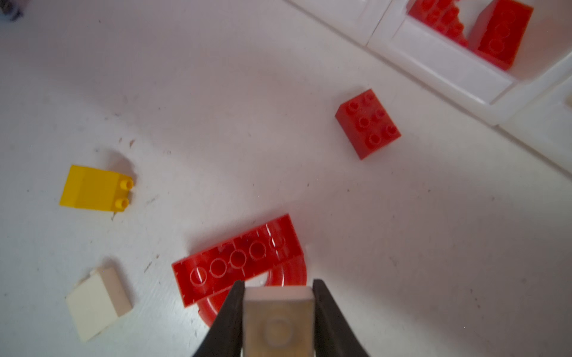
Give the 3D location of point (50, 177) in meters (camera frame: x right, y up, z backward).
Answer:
(-0.220, 0.001, -0.195)

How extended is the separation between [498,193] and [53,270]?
39.9 cm

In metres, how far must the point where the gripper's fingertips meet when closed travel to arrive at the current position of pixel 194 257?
0.084

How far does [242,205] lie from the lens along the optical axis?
18.2 centimetres

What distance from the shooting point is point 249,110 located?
199mm

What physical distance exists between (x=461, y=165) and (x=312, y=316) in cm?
19.4

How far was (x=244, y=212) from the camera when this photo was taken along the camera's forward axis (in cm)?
18.1

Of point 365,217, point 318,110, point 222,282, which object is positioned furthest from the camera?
point 318,110

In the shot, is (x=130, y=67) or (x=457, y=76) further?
(x=130, y=67)

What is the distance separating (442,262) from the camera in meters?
0.167

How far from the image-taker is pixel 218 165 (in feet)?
0.624

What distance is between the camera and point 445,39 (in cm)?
15.4

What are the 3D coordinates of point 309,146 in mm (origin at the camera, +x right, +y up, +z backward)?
(32, 28, -190)

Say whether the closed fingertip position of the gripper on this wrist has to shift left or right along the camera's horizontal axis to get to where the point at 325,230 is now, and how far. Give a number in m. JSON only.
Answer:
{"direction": "right", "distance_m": 0.043}

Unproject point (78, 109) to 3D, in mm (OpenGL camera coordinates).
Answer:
(-204, 67, -207)

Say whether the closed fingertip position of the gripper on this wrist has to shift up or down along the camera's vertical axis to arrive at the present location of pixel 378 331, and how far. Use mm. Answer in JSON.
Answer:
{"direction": "down", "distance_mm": 64}

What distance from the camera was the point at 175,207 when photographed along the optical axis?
184 millimetres

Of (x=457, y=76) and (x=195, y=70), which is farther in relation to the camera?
(x=195, y=70)

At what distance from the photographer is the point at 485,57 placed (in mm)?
171

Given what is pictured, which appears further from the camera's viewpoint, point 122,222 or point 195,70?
point 195,70

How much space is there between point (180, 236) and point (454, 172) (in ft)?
0.825

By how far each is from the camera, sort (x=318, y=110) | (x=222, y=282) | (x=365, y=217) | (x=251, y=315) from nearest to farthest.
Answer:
1. (x=251, y=315)
2. (x=222, y=282)
3. (x=365, y=217)
4. (x=318, y=110)

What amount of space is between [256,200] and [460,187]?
182 millimetres

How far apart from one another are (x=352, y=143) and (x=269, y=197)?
0.089 m

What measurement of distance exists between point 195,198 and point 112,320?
0.105m

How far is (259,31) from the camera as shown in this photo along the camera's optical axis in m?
0.216

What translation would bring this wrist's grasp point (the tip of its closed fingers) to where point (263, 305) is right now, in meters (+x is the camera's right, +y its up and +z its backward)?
(-0.006, 0.003, 0.016)
